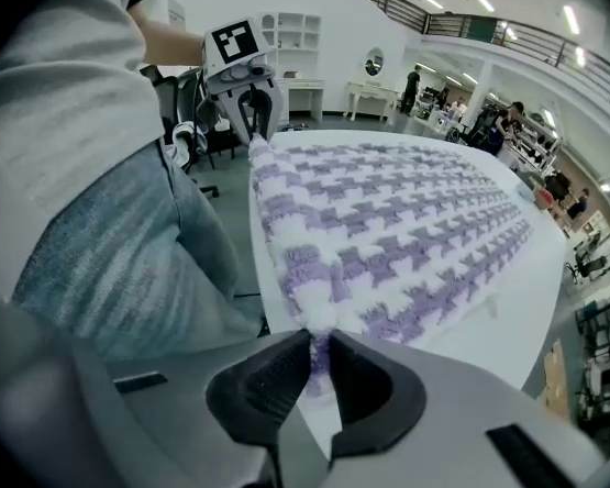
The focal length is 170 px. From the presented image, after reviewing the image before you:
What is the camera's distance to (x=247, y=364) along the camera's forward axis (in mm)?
59

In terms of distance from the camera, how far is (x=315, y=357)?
0.10 m

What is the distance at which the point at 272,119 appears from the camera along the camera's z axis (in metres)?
0.24

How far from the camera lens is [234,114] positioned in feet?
0.67

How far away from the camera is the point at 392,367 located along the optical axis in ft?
0.18

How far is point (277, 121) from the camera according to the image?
0.24 m
